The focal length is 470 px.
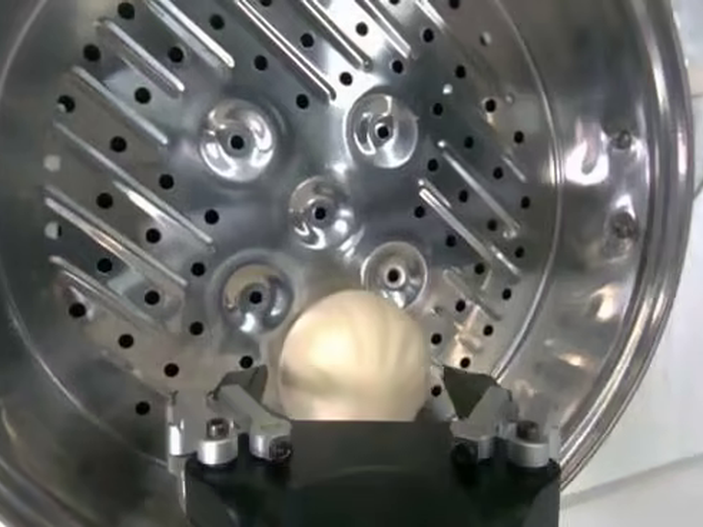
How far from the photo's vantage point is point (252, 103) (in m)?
0.223

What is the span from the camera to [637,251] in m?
0.224

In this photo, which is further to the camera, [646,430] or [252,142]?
[646,430]

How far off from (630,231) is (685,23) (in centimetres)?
37.1

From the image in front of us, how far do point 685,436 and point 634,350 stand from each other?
1.492 ft

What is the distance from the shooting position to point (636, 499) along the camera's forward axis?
1.609 ft

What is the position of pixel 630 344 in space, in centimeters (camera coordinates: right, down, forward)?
(12.4, 3.6, 21.2)

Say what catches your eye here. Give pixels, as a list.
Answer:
- baozi (351,358)

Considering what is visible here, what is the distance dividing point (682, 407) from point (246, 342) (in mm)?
532

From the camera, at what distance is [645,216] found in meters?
0.221

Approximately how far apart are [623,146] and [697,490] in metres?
0.460

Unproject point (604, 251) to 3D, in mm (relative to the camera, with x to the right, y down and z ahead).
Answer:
(127, -6, 239)

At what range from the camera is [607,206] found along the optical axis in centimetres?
23.8

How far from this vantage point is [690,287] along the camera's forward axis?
1.700 ft

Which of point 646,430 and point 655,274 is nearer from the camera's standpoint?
point 655,274

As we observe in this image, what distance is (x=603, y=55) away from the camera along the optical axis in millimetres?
218

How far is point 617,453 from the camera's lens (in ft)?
1.695

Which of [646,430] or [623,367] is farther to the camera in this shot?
[646,430]
